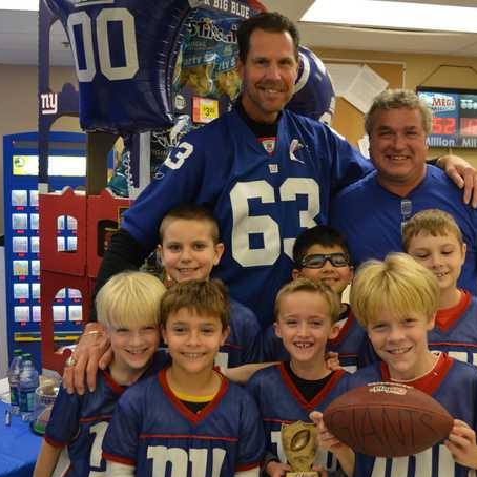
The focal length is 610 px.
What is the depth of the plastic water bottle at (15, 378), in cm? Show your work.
Edge pixels: (16, 349), (12, 413)
Real size ≈ 23.9 cm
Size in pixels = √((16 - 12)² + (413 - 349)²) = 64 px
Distance = focal length · real size / size in pixels = 610 · 23.9 / 64 = 227.8 cm
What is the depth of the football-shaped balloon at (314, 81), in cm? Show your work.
Edge pixels: (310, 49), (298, 114)
Real size ≈ 30.6 cm
Size in pixels = √((310 - 298)² + (114 - 49)²) = 66 px
Distance = focal length · real size / size in pixels = 610 · 30.6 / 66 = 282.8 cm
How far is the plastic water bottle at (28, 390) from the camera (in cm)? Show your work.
Edge pixels: (28, 353), (28, 418)
Real size ≈ 23.5 cm
Size in pixels = 418 - 353 = 65 px
Distance = focal length · real size / size in pixels = 610 · 23.5 / 65 = 220.5 cm
